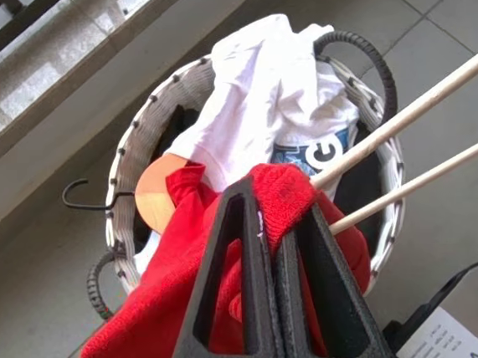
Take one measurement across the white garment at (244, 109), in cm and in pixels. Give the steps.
Real size ~ 18.5 cm
Opposite edges: (191, 126), (339, 80)
Size in pixels = sqrt((339 - 191)**2 + (126 - 80)**2) = 155 px
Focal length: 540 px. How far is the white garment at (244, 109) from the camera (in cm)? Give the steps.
Distance from the camera = focal length * real size / size in pixels = 540 * 18.5 / 155 = 64.5 cm
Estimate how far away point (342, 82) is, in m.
0.66
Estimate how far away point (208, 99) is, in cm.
74.7
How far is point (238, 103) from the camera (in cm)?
67.3
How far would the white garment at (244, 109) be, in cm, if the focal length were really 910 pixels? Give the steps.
Distance from the camera = focal length * real size / size in pixels = 910 * 18.5 / 155 = 108.6 cm
